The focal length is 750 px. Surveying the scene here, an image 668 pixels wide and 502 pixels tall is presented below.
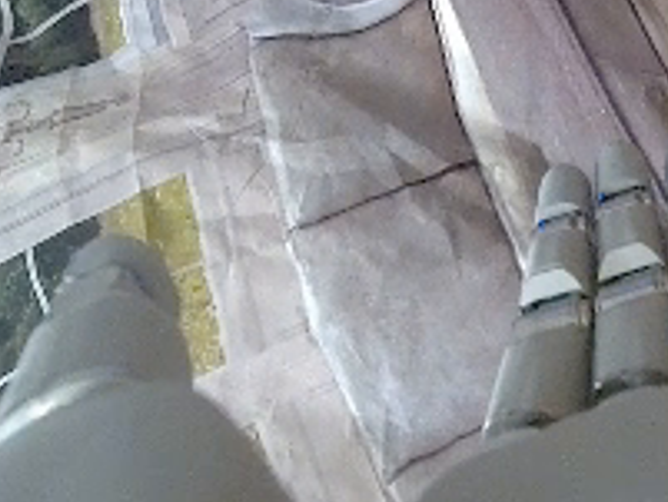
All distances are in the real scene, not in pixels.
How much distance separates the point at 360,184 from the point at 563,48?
18.0 cm

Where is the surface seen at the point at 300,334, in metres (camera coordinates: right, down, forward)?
(-0.016, 0.052, 0.547)

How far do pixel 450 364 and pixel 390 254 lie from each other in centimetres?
8.3

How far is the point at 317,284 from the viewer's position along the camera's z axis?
1.809 feet

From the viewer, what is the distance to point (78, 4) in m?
0.816

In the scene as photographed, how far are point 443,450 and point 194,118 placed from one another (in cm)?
31.3

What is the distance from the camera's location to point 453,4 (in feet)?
1.939

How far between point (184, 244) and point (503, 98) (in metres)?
0.255

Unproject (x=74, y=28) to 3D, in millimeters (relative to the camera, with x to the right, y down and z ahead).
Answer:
(-227, -195, 806)

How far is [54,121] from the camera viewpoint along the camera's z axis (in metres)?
0.711

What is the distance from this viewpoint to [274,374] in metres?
0.550

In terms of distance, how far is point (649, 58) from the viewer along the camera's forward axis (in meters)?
0.508

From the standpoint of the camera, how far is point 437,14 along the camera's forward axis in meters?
0.609

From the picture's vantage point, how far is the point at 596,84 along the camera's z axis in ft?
1.715

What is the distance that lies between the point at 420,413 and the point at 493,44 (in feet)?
0.864

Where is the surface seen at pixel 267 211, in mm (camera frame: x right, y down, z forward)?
(-41, -28, 590)

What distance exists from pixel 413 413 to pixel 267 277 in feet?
0.446

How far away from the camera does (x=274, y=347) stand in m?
0.550
